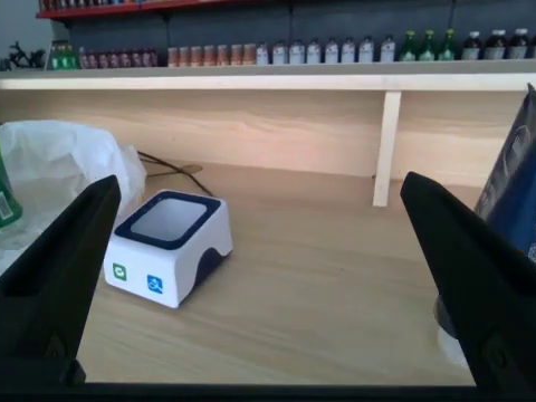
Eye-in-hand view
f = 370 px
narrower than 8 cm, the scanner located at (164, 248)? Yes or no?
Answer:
No.
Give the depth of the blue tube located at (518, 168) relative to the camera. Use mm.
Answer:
205 mm.
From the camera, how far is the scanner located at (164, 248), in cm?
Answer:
35.6 cm.
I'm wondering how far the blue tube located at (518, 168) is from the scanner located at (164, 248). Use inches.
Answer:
11.0 in.
